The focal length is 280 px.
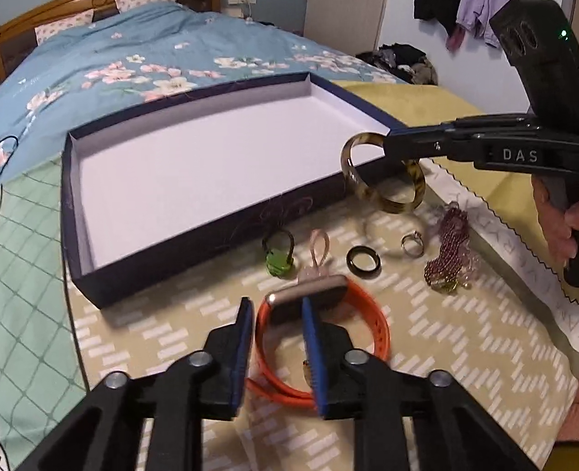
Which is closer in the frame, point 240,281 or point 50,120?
point 240,281

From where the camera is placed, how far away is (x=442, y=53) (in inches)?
50.73

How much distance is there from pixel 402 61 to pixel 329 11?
3.336 feet

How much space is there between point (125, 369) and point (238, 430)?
64mm

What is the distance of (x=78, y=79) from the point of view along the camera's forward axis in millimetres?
475

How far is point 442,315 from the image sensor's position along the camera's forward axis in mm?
155

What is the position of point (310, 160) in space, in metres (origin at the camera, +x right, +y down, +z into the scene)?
(0.019, -0.065, 0.240)

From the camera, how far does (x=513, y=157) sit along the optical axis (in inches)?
4.12

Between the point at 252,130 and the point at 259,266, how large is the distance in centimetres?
15.9

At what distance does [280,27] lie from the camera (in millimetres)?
2092

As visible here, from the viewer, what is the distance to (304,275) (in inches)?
6.52

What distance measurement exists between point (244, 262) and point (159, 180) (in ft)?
0.34

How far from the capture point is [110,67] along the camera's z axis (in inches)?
21.48

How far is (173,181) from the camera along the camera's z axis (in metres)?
0.20

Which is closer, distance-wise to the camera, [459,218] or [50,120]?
[459,218]

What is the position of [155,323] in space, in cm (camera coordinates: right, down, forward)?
(-7.1, 4.8, 13.3)

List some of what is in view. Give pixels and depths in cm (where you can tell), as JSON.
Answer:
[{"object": "orange watch", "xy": [374, 325], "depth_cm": 14.3}, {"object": "box", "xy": [82, 231], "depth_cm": 15.5}, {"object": "tortoiseshell bangle", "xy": [383, 176]}]
